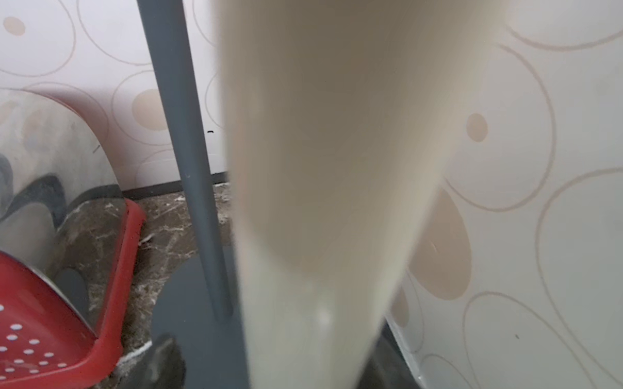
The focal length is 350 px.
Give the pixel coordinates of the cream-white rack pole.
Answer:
[331,111]

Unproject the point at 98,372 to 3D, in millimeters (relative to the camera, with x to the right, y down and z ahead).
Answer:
(-180, 137, 286)

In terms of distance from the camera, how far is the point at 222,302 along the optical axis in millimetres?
318

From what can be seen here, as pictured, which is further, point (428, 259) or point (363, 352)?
point (428, 259)

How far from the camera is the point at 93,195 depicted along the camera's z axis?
28.2cm

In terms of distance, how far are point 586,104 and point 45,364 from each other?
1.253ft

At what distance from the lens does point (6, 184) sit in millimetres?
200

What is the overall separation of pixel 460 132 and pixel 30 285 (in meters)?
0.30

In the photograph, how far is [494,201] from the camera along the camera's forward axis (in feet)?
0.82

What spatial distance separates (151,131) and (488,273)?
0.38 m

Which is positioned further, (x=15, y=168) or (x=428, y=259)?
(x=428, y=259)

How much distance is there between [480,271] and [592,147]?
0.12 metres

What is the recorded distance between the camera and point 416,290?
1.197ft

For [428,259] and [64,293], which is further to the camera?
[428,259]

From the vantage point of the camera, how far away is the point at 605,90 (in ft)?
0.58

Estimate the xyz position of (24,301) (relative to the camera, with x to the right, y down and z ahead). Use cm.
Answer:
(-18.0, 6.3, 20.4)

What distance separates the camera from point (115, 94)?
0.36m

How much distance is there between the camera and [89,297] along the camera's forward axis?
271 mm
